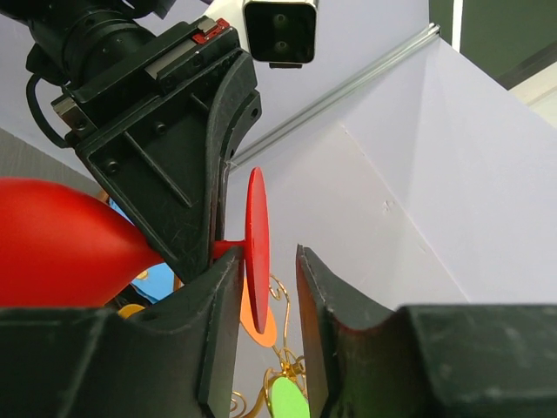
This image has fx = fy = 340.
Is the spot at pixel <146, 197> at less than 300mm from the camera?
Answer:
Yes
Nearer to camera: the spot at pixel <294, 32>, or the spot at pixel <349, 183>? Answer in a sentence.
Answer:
Between the spot at pixel <294, 32> and the spot at pixel <349, 183>, the one more in the foreground is the spot at pixel <294, 32>.
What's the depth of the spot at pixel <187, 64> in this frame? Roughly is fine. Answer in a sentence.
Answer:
The spot at pixel <187, 64> has a depth from the camera of 169mm.
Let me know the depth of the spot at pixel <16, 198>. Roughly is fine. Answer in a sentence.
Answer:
Looking through the camera, the spot at pixel <16, 198> is about 142mm away.
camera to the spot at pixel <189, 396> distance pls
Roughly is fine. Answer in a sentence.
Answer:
The distance between the lens and the spot at pixel <189, 396> is 66mm.
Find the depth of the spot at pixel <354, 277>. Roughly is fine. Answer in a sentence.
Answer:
The spot at pixel <354, 277> lies at roughly 751mm from the camera.
